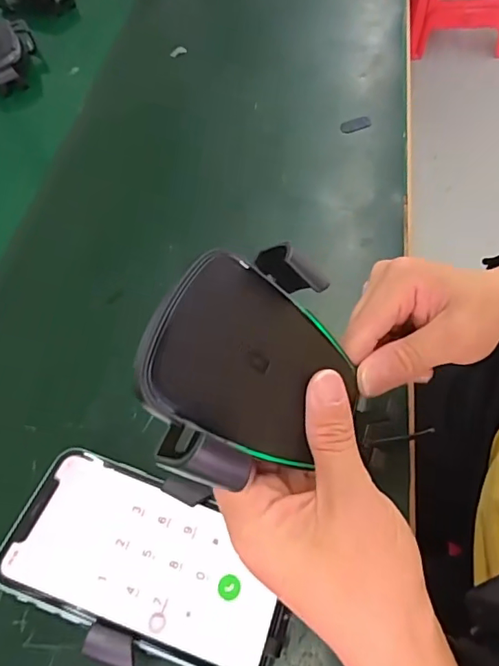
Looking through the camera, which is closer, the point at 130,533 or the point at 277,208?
the point at 130,533

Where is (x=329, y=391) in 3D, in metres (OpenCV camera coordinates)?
(0.036, 0.022, 0.220)

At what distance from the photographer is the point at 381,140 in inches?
18.09

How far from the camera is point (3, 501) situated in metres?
0.363

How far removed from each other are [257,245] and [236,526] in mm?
256

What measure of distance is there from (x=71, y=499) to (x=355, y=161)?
347mm

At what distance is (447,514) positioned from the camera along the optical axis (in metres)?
0.522

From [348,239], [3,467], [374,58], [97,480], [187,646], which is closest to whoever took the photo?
[187,646]

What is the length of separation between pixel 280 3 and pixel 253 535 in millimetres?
623

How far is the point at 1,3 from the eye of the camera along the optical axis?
0.623m

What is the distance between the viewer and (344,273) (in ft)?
1.336

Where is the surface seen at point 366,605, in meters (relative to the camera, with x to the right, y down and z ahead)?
(0.044, 0.097, 0.199)

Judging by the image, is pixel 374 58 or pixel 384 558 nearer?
pixel 384 558

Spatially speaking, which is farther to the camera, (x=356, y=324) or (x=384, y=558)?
(x=356, y=324)

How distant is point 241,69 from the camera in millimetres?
540

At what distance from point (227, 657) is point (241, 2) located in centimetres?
65.5

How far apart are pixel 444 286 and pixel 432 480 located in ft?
1.118

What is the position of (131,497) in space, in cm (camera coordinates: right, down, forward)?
(-6.4, 9.0, 31.4)

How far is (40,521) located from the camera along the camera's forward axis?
303mm

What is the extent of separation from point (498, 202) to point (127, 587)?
1.409 meters

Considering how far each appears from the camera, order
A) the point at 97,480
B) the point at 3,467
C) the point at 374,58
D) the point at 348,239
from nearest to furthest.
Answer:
the point at 97,480 → the point at 3,467 → the point at 348,239 → the point at 374,58

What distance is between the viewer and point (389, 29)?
1.728ft

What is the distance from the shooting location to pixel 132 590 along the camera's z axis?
29.2cm
